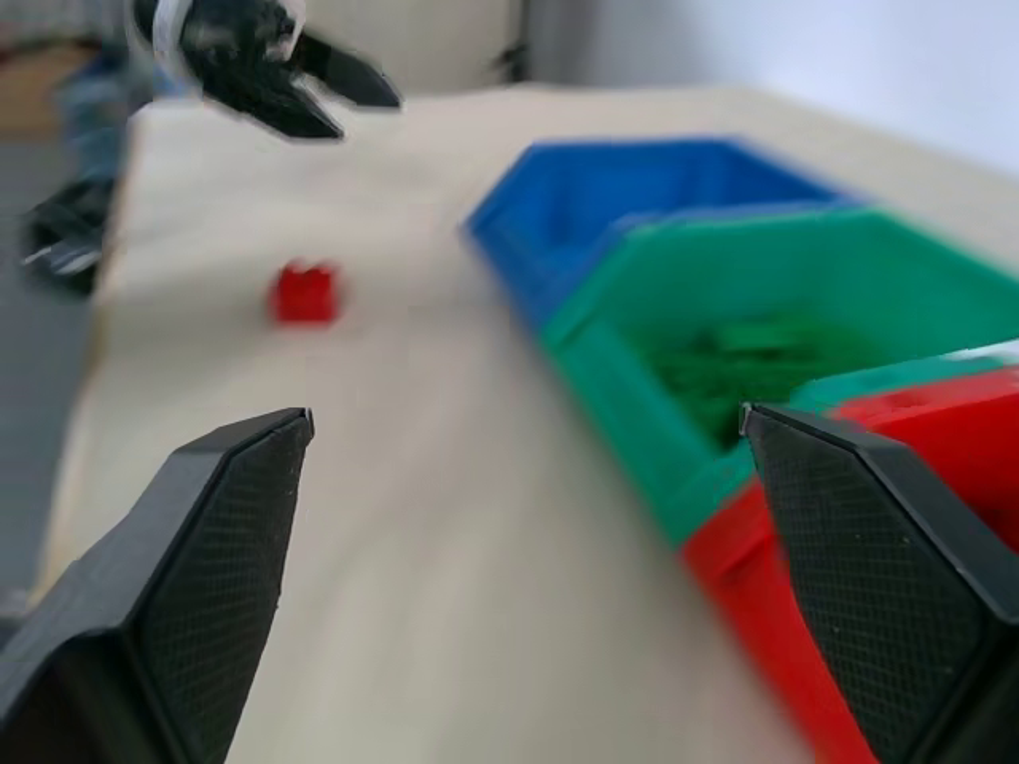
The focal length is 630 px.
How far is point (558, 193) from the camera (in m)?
0.365
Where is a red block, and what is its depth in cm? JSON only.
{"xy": [304, 293], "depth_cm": 31.7}
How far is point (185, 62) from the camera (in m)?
0.299
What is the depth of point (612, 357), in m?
0.241
